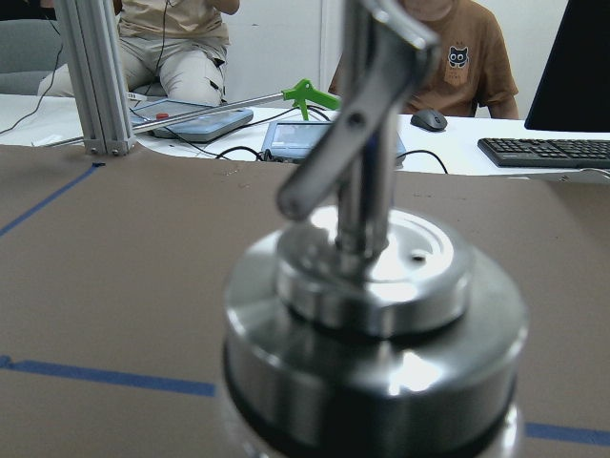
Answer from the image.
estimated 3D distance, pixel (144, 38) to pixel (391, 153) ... 1.694 metres.
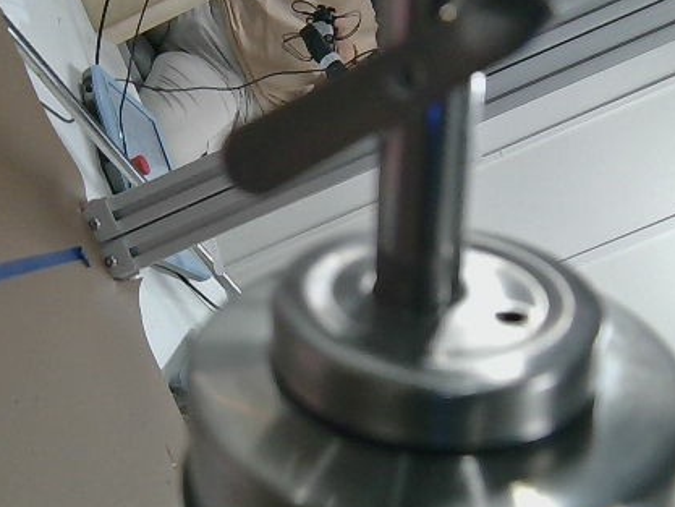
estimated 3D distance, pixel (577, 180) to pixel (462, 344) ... 2.491 metres.
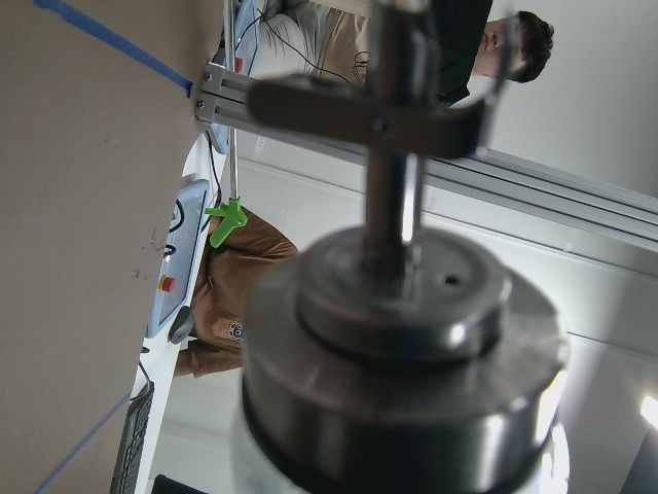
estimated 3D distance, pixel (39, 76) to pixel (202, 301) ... 1.329 metres.
